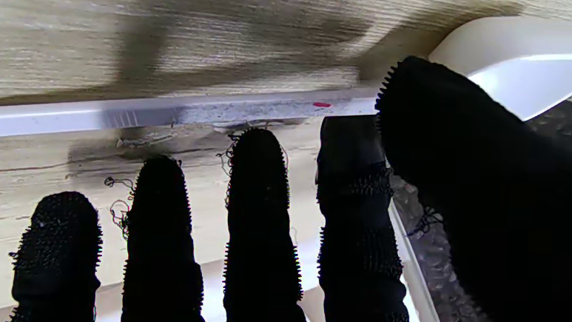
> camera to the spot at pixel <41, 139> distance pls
~10.6 cm
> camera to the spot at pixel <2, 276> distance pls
~25.0 cm
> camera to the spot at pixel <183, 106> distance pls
~10.7 cm
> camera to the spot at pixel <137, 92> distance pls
~9.8 cm
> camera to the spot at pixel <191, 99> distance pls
~10.7 cm
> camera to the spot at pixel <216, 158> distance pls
~16.0 cm
